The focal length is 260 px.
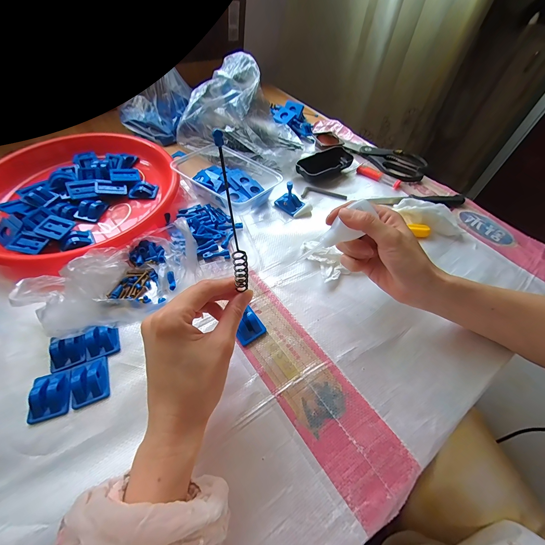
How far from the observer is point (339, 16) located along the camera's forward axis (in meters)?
0.86

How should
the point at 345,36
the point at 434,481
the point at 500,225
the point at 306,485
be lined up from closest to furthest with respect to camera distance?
the point at 306,485, the point at 434,481, the point at 500,225, the point at 345,36

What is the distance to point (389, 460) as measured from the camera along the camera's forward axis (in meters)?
0.24

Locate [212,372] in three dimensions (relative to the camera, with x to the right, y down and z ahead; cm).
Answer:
(-4.6, 7.7, 20.2)

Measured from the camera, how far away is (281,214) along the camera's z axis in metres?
0.44

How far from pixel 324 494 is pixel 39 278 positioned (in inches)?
15.11

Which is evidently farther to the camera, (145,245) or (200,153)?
(200,153)

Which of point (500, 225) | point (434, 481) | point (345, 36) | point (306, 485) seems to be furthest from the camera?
point (345, 36)

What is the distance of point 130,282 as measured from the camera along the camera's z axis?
0.34m

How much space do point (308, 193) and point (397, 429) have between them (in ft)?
1.20

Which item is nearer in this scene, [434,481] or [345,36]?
[434,481]

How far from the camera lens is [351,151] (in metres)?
0.54

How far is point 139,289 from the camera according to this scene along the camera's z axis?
0.34 meters

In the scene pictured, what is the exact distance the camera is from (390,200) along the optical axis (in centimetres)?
46.9

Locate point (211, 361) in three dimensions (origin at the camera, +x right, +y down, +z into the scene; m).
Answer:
(-0.048, 0.069, 0.203)

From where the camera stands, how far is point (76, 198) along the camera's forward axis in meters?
0.41

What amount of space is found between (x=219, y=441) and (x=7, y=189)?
0.49 m

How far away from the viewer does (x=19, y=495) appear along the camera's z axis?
0.22 m

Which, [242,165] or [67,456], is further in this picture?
[242,165]

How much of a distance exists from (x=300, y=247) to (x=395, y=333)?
0.17m

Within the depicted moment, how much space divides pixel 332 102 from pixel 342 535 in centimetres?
130.7

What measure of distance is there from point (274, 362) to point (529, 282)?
1.257ft

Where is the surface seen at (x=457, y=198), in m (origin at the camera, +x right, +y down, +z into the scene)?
(0.330, -0.133, 0.465)
